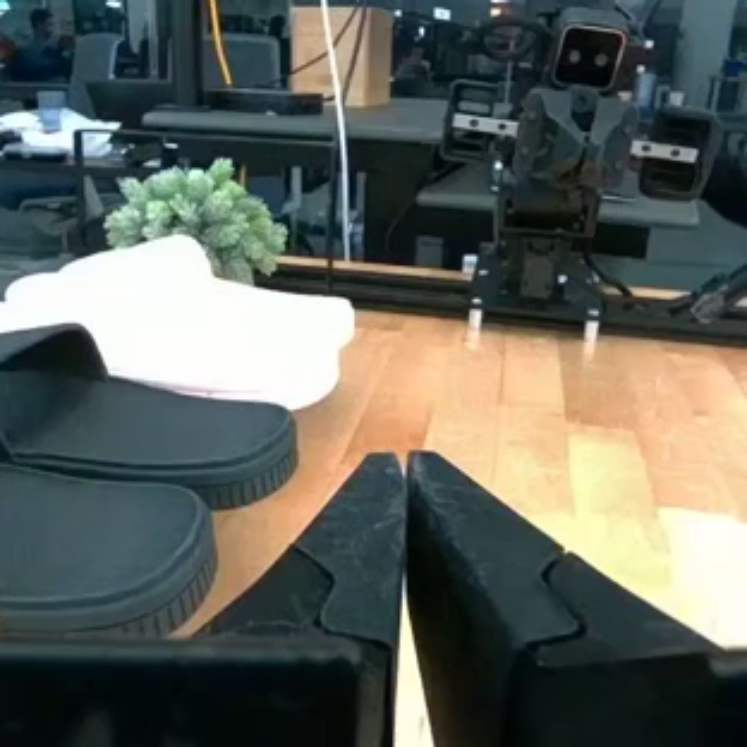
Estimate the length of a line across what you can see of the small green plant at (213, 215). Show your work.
Real span ~ 14.7 cm
Edges: (121, 188), (286, 236)
Span in the image = sqrt((286 - 121)**2 + (236 - 188)**2) = 172 px
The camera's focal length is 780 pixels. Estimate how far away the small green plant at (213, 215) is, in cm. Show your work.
Distance = focal length * real span / span in the image = 780 * 14.7 / 172 = 66.7 cm
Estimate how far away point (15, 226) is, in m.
3.561
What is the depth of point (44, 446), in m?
0.351
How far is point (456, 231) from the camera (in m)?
1.070
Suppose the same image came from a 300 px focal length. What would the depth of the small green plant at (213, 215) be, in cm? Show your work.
Distance = focal length * real span / span in the image = 300 * 14.7 / 172 = 25.6 cm
